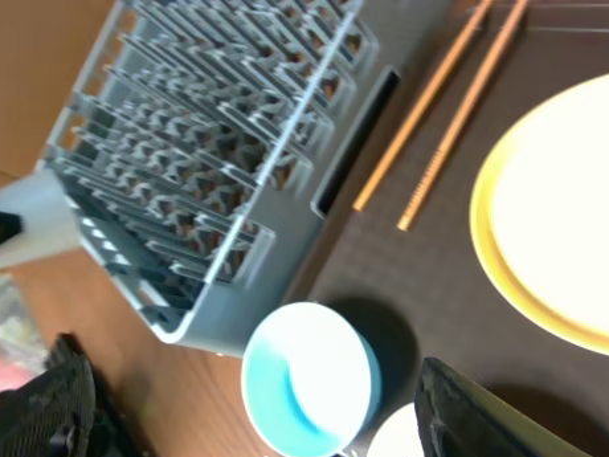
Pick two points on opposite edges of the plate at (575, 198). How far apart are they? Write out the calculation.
Actual span ≈ 17.2 cm
Edges: (573, 88), (573, 342)
Span in the image = 342 - 88 = 254 px
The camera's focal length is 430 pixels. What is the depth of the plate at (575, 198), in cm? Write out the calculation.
Depth = focal length × actual span / span in the image = 430 × 17.2 / 254 = 29.1 cm
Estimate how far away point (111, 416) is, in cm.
54.3
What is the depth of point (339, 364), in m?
0.36
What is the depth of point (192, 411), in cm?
46.9
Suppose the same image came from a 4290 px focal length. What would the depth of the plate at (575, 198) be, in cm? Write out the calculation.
Depth = focal length × actual span / span in the image = 4290 × 17.2 / 254 = 290.5 cm
